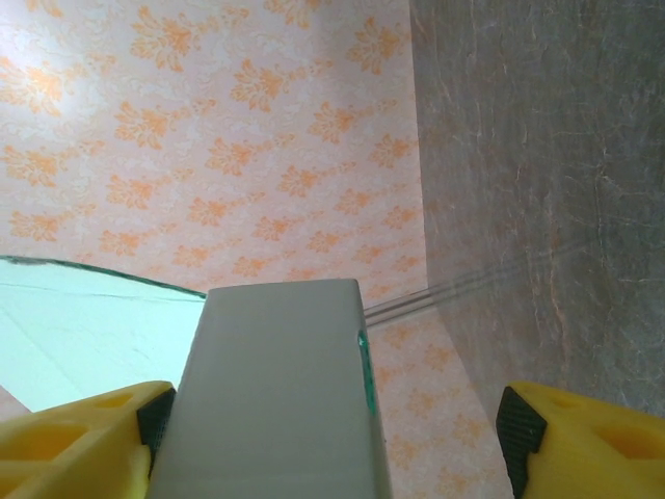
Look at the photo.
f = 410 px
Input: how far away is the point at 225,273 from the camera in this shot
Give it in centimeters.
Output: I'd say 64.1 centimeters.
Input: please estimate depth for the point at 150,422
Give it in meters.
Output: 0.080 meters.
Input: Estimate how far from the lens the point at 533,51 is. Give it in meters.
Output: 0.213 meters or so.
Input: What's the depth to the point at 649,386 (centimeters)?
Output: Its depth is about 21.2 centimeters.
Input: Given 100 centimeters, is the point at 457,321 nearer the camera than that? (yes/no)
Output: yes
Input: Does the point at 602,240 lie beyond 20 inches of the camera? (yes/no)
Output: no
